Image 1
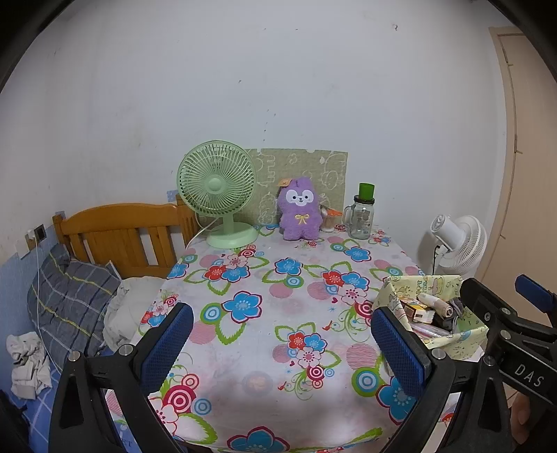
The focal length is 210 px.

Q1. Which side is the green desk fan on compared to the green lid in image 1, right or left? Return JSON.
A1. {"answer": "left"}

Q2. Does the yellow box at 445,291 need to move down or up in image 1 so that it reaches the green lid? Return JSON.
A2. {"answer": "up"}

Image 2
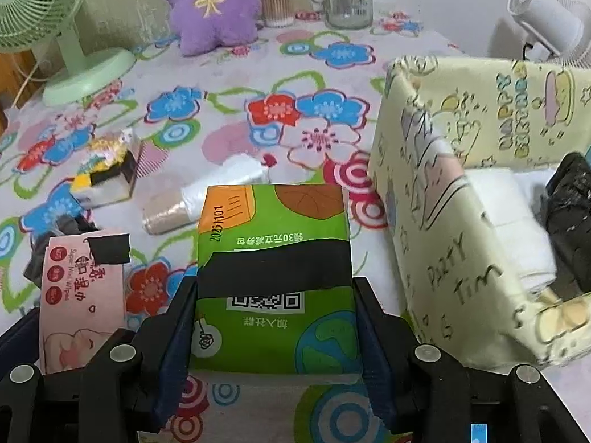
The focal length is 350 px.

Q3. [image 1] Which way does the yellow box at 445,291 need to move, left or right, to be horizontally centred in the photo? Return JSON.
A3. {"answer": "left"}

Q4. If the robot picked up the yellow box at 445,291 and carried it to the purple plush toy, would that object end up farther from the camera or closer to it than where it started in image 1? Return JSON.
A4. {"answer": "farther"}

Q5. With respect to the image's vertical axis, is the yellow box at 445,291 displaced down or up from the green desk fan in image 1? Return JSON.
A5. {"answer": "down"}

